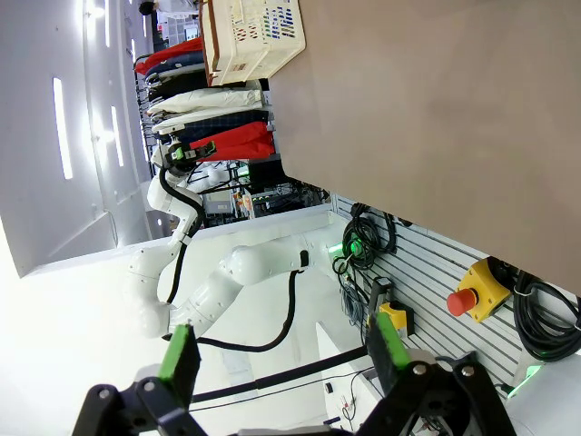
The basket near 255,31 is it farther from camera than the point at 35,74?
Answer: no
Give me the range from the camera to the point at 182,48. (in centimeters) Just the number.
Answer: 175.7
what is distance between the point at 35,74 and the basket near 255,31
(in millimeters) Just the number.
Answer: 3101
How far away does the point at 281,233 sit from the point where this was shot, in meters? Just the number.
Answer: 2.135
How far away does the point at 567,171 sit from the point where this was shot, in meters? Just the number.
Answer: 0.200
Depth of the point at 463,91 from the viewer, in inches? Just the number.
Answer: 11.7
